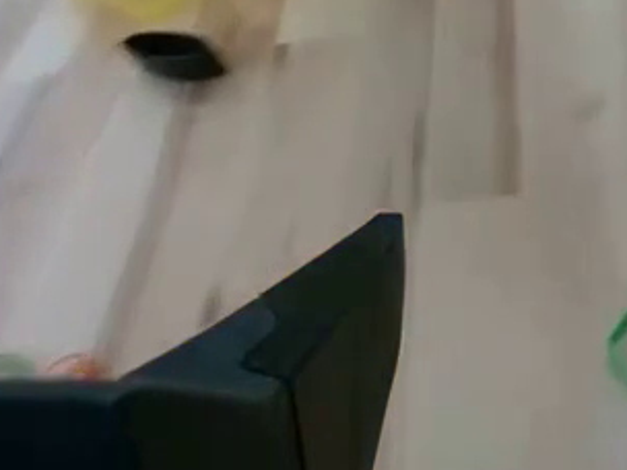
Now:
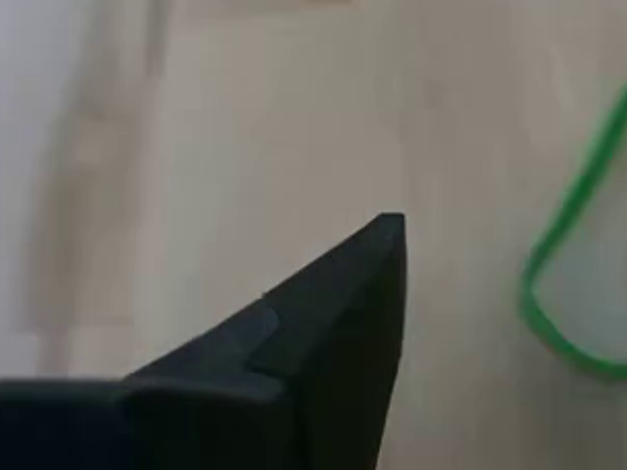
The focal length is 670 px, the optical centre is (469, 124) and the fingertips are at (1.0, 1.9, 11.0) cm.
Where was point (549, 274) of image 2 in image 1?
[624, 340]
